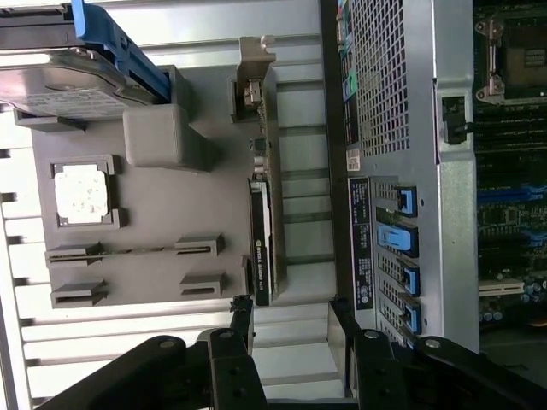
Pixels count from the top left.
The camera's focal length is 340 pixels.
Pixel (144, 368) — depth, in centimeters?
8.6
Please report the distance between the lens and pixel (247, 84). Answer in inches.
8.9
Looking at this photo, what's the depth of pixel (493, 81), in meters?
0.281
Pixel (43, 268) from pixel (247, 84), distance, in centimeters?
25.9
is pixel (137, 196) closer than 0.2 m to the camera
No.
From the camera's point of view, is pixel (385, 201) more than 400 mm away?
No.
